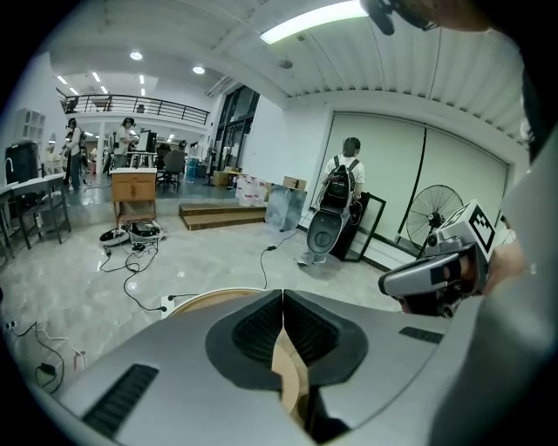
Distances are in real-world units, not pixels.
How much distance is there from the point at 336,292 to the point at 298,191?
67.95 inches

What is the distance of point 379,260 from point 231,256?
7.420 feet

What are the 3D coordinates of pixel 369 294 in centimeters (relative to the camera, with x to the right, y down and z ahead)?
(103.0, 81.5, 125.3)

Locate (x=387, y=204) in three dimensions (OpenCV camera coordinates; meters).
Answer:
(1.801, -0.343, 1.848)

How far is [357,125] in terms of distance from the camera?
6.305ft

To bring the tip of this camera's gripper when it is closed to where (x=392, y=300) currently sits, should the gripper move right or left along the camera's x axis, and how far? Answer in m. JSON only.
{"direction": "right", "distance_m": 1.348}

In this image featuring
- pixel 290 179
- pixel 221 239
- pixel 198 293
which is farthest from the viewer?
pixel 290 179

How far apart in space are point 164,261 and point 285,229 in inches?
76.11

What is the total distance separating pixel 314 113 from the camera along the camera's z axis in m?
2.224

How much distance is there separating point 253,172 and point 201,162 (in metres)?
3.694

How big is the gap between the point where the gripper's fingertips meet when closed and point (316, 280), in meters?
1.419

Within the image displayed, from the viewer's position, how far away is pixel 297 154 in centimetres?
263.3

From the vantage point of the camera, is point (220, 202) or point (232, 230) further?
point (220, 202)

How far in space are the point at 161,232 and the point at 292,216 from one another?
2.082 metres

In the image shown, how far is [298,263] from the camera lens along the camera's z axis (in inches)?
62.84

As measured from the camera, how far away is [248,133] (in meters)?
4.101

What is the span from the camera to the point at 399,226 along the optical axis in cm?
175.0

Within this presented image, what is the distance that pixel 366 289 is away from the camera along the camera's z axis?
133.4cm

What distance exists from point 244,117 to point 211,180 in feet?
8.867

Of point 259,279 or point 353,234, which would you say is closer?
point 259,279

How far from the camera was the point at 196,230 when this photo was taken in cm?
170.2

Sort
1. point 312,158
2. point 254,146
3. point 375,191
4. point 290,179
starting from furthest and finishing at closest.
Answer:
1. point 254,146
2. point 290,179
3. point 312,158
4. point 375,191

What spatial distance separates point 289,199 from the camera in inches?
87.98

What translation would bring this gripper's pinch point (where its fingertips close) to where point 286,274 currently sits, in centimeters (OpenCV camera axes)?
(5.9, 48.0, 123.6)

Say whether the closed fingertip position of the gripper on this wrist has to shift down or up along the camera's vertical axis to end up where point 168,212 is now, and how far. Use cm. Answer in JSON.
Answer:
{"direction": "up", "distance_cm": 26.5}

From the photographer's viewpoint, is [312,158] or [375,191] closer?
[375,191]

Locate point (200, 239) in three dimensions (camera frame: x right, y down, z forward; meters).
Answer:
(-1.012, 0.195, 1.518)
